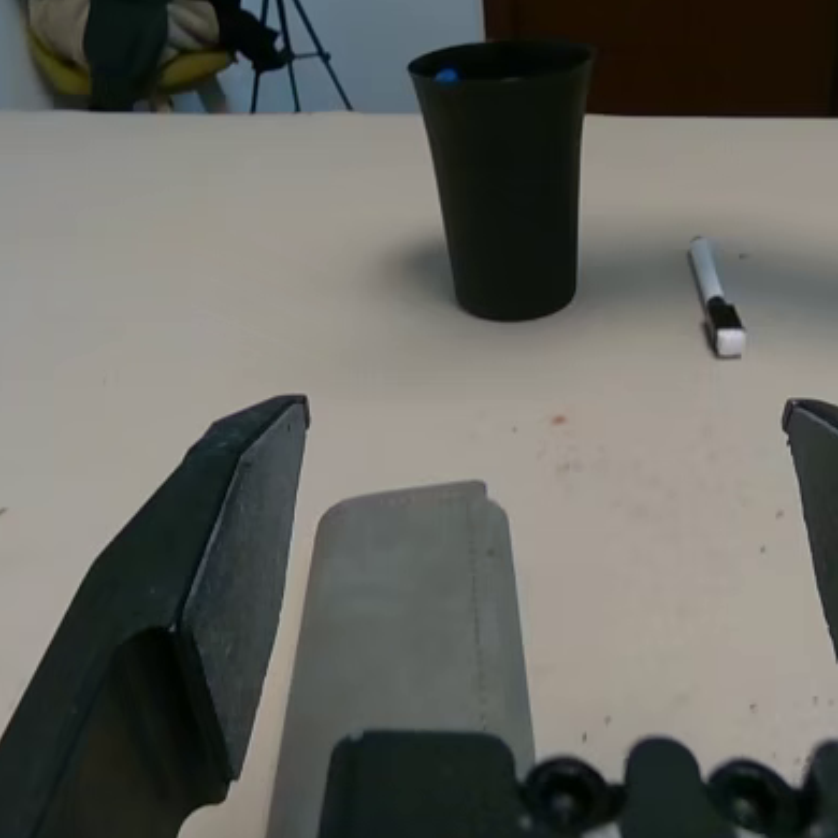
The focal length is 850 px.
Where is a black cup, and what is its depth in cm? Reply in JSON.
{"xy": [501, 104], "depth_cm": 33.3}
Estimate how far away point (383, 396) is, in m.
0.352
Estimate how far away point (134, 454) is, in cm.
33.2
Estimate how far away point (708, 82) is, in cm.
193.7
